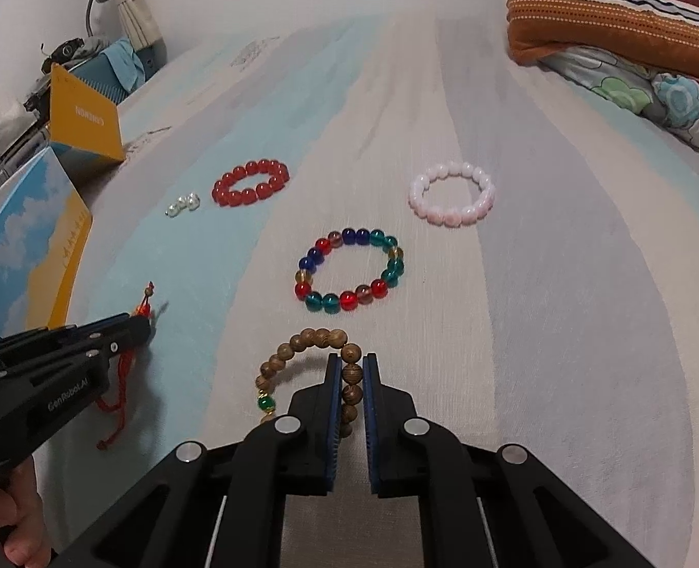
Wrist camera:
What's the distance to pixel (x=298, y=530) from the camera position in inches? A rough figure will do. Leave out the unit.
4

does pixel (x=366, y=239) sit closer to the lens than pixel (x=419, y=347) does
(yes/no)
No.

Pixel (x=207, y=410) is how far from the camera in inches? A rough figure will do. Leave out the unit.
6

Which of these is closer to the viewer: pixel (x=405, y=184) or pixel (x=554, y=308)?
pixel (x=554, y=308)

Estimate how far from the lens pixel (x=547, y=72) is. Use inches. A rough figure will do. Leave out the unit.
20

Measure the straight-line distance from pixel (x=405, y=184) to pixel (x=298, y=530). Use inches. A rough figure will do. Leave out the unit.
10

